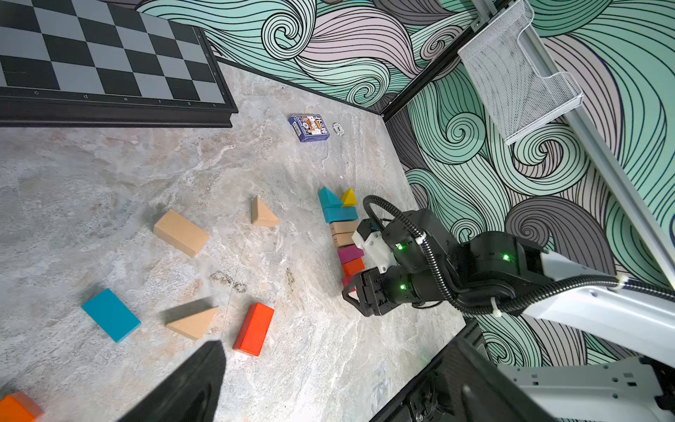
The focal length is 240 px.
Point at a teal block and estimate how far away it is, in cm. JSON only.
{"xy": [106, 309], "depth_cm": 24.8}
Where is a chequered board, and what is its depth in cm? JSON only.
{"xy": [104, 51], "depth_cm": 32.6}
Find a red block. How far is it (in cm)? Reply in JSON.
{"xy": [249, 341], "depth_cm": 31.3}
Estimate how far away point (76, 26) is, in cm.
31.7
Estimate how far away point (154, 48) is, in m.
0.374
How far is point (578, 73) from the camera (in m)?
0.536
